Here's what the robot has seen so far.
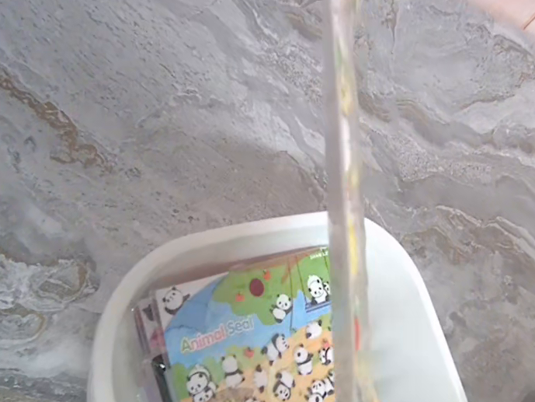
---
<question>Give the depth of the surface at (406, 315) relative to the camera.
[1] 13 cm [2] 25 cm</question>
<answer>[2]</answer>
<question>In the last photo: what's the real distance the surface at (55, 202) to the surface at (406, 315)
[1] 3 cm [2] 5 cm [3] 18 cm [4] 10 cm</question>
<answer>[3]</answer>
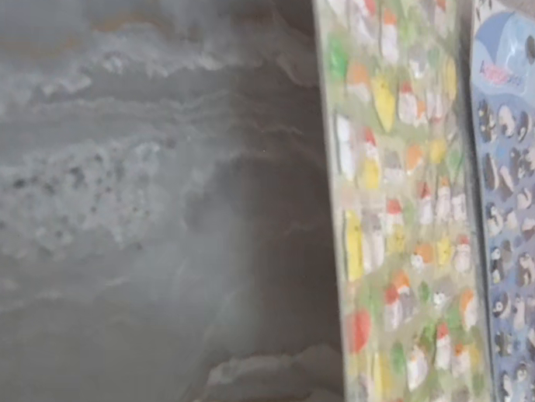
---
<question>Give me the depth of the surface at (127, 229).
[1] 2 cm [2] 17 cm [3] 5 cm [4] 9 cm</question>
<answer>[4]</answer>
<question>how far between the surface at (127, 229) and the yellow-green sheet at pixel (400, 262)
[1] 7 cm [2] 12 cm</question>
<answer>[1]</answer>
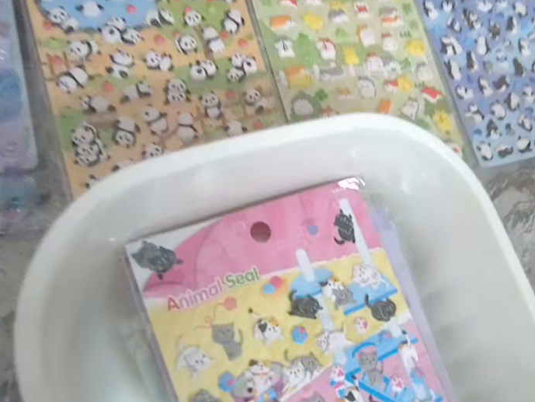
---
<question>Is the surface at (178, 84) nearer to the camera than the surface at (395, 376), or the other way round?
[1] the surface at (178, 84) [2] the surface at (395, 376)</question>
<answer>[2]</answer>
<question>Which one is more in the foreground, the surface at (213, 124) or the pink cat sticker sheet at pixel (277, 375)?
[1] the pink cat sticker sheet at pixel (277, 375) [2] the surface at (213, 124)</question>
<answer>[1]</answer>
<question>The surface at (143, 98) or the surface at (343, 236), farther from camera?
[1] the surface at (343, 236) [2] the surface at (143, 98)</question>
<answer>[2]</answer>
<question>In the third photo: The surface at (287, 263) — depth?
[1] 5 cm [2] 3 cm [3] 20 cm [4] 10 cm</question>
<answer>[3]</answer>
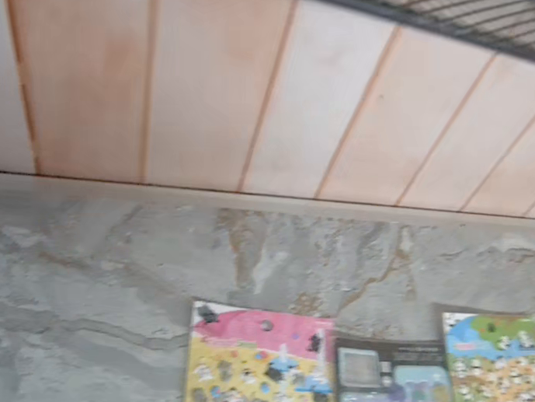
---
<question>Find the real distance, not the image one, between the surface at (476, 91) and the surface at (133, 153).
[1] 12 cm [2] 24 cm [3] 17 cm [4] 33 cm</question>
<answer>[2]</answer>
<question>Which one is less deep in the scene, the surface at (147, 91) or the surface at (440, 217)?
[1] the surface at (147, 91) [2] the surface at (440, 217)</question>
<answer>[1]</answer>
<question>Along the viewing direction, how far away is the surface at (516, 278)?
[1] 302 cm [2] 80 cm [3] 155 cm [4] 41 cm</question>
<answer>[4]</answer>
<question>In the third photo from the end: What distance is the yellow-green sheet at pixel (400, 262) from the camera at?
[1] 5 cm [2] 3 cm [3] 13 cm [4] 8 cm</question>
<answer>[3]</answer>
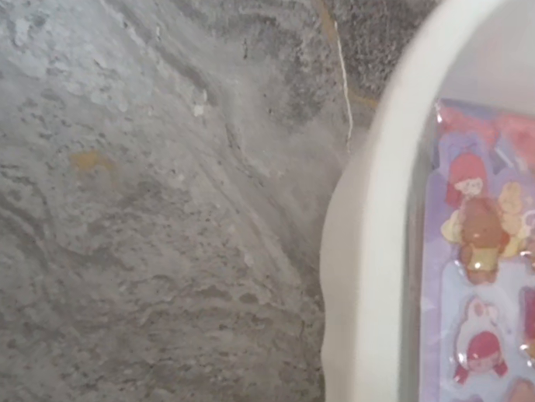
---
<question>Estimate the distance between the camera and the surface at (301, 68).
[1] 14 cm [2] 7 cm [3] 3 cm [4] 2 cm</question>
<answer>[1]</answer>
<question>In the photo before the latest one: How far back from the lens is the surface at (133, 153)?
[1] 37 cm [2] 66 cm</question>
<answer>[1]</answer>
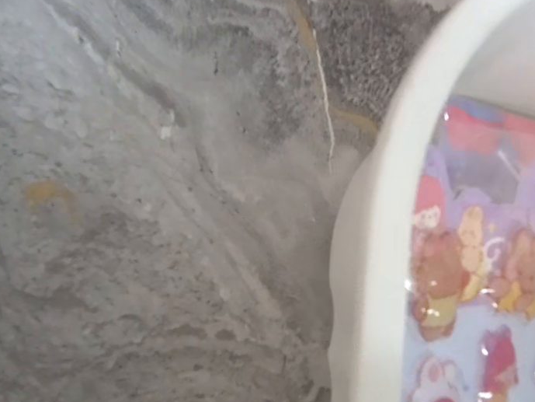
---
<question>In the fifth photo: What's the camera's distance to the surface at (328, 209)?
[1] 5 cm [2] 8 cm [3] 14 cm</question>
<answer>[3]</answer>
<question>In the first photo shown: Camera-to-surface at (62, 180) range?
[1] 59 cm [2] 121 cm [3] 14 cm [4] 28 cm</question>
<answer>[4]</answer>
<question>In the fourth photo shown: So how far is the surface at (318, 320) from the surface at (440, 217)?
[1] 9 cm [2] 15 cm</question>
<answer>[2]</answer>
